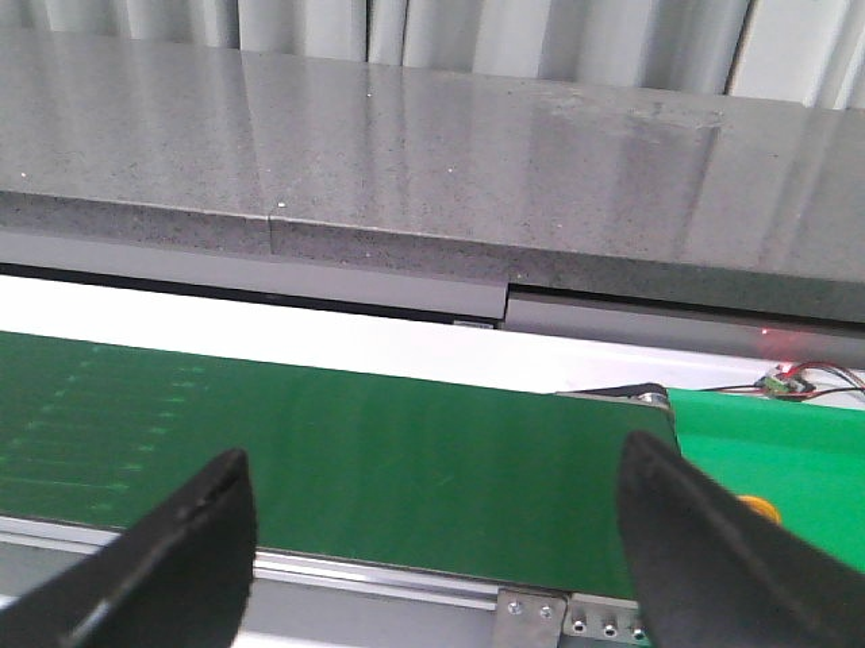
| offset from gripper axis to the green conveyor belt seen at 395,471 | 2.4 cm to the left / 15.6 cm down |
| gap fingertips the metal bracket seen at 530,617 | 25.8 cm |
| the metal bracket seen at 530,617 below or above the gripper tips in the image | below |
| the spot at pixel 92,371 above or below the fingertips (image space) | above |
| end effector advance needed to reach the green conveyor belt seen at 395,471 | 23.4 cm |
